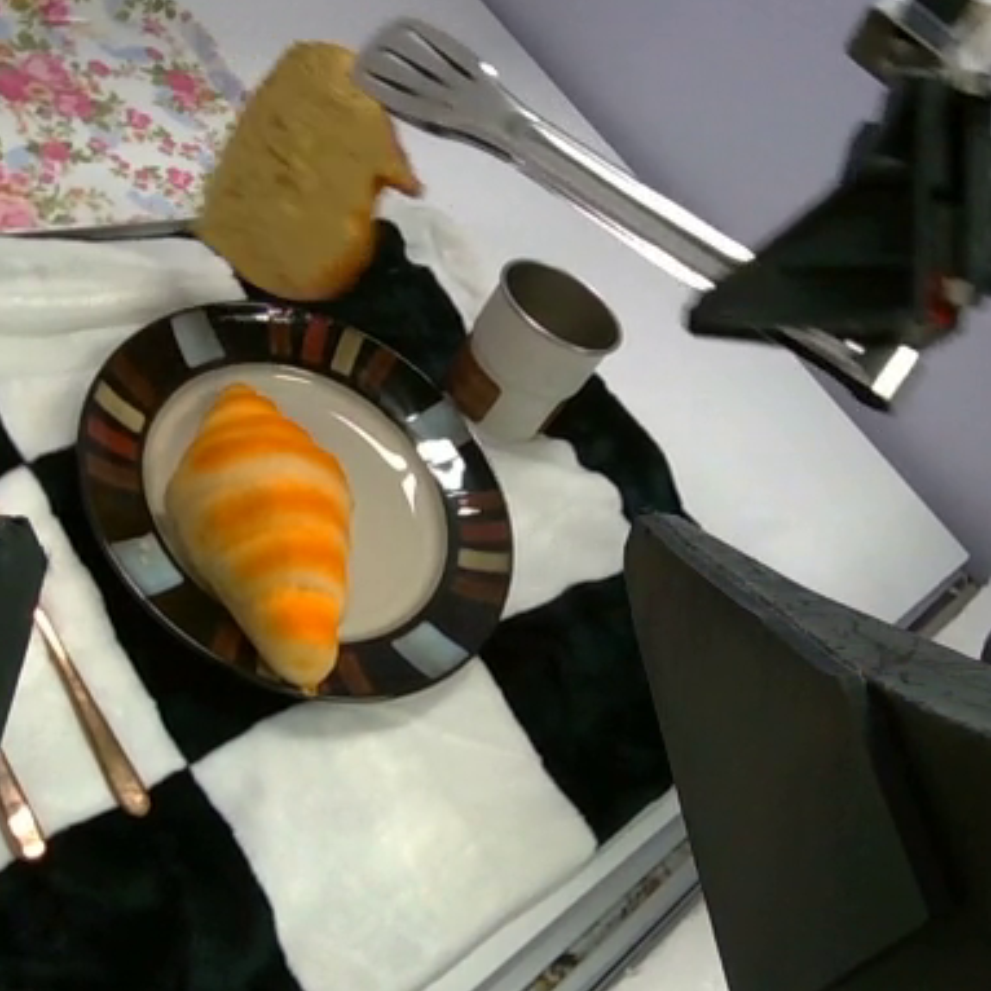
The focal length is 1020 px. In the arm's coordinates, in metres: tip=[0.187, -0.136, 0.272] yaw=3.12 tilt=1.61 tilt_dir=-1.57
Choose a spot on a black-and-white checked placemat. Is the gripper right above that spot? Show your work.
Black-and-white checked placemat: at (327, 852)
Spot straight below the gripper: (4, 959)
Offset right in the picture ≈ 0.112 m
Offset up in the picture ≈ 0.050 m
Picture right, in the arm's axes = (cos(yaw), sin(yaw)) = (cos(3.12), sin(3.12)) = (-1.000, 0.022)
Picture up, in the arm's axes = (-sin(yaw), cos(yaw)) = (-0.022, -1.000)
Move = offset right × picture right + offset up × picture up = 0.112 × (-1.000, 0.022) + 0.050 × (-0.022, -1.000) = (-0.113, -0.048) m
New position = tip + move = (0.187, -0.136) + (-0.113, -0.048) = (0.074, -0.184) m
Length of the move = √((-0.113)² + (-0.048)²) = 0.123 m
Lined up (within 0.02 m)? 0.123 ≥ 0.02, so no
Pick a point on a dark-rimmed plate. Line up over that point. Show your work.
Dark-rimmed plate: at (430, 560)
Spot straight below the gripper: (4, 959)
Offset right in the picture ≈ 0.161 m
Offset up in the picture ≈ 0.198 m
Picture right, in the arm's axes = (cos(yaw), sin(yaw)) = (cos(3.12), sin(3.12)) = (-1.000, 0.022)
Picture up, in the arm's axes = (-sin(yaw), cos(yaw)) = (-0.022, -1.000)
Move = offset right × picture right + offset up × picture up = 0.161 × (-1.000, 0.022) + 0.198 × (-0.022, -1.000) = (-0.165, -0.194) m
New position = tip + move = (0.187, -0.136) + (-0.165, -0.194) = (0.022, -0.330) m
Length of the move = √((-0.165)² + (-0.194)²) = 0.255 m
Lined up before moving (within 0.02 m)? 0.255 ≥ 0.02, so no
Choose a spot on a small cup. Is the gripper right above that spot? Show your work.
Small cup: at (542, 335)
Spot straight below the gripper: (4, 959)
Offset right in the picture ≈ 0.193 m
Offset up in the picture ≈ 0.305 m
Picture right, in the arm's axes = (cos(yaw), sin(yaw)) = (cos(3.12), sin(3.12)) = (-1.000, 0.022)
Picture up, in the arm's axes = (-sin(yaw), cos(yaw)) = (-0.022, -1.000)
Move = offset right × picture right + offset up × picture up = 0.193 × (-1.000, 0.022) + 0.305 × (-0.022, -1.000) = (-0.200, -0.301) m
New position = tip + move = (0.187, -0.136) + (-0.200, -0.301) = (-0.013, -0.437) m
Length of the move = √((-0.200)² + (-0.301)²) = 0.361 m
Lined up (within 0.02 m)? 0.361 ≥ 0.02, so no
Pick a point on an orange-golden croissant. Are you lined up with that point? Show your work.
Orange-golden croissant: at (260, 503)
Spot straight below the gripper: (4, 959)
Offset right in the picture ≈ 0.056 m
Offset up in the picture ≈ 0.169 m
Picture right, in the arm's axes = (cos(yaw), sin(yaw)) = (cos(3.12), sin(3.12)) = (-1.000, 0.022)
Picture up, in the arm's axes = (-sin(yaw), cos(yaw)) = (-0.022, -1.000)
Move = offset right × picture right + offset up × picture up = 0.056 × (-1.000, 0.022) + 0.169 × (-0.022, -1.000) = (-0.060, -0.168) m
New position = tip + move = (0.187, -0.136) + (-0.060, -0.168) = (0.127, -0.304) m
Length of the move = √((-0.060)² + (-0.168)²) = 0.178 m
Lined up (within 0.02 m)? 0.178 ≥ 0.02, so no
